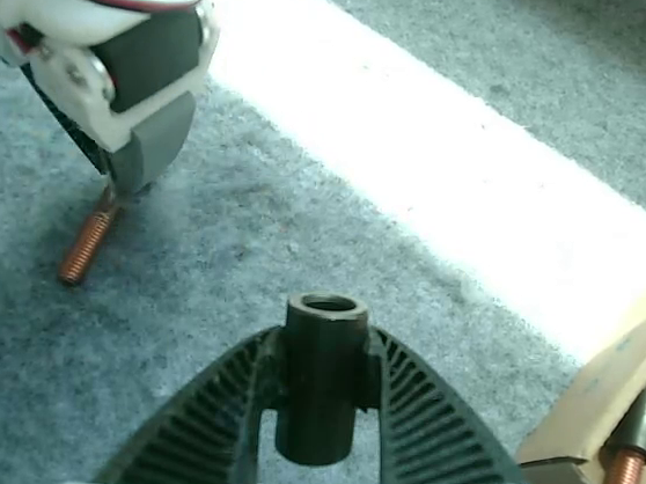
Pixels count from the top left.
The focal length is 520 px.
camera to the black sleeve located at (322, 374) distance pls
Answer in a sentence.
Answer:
The black sleeve located at (322, 374) appears at a camera distance of 0.123 m.
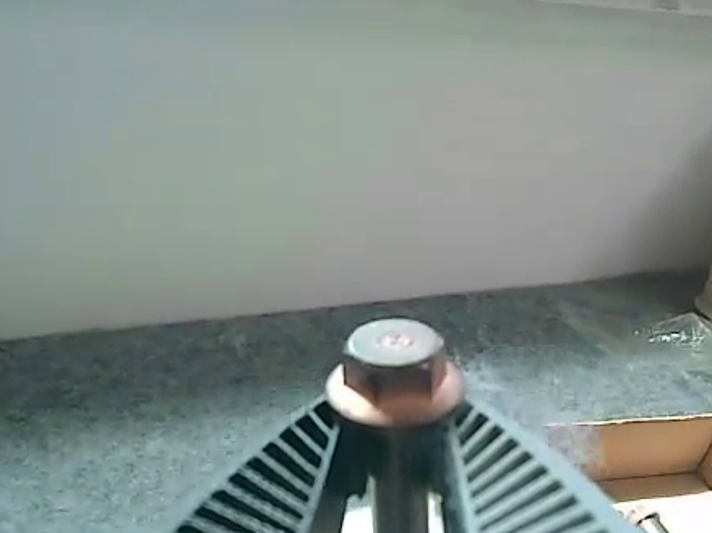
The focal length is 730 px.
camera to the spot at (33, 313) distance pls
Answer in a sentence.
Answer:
The spot at (33, 313) appears at a camera distance of 0.493 m.
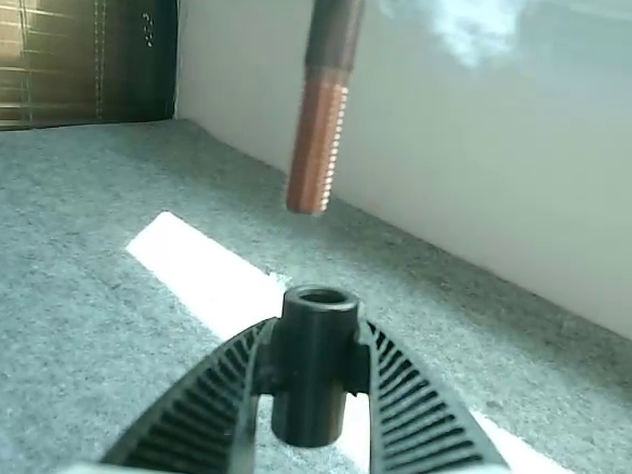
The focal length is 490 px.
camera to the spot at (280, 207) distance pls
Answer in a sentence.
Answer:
The spot at (280, 207) appears at a camera distance of 0.536 m.
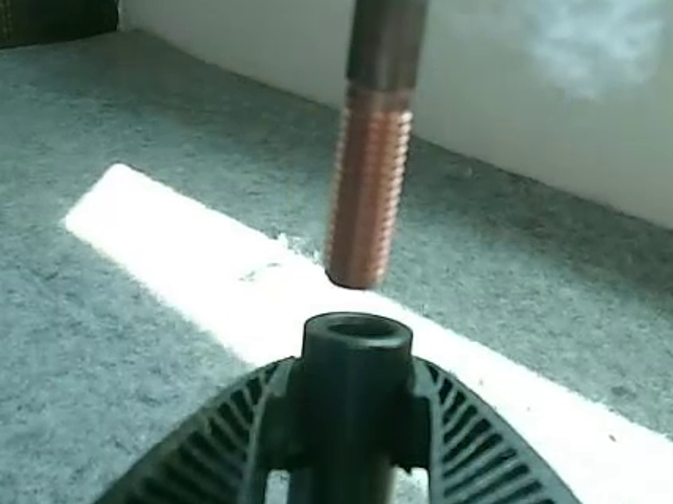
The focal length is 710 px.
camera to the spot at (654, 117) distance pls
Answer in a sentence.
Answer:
The spot at (654, 117) appears at a camera distance of 0.428 m.
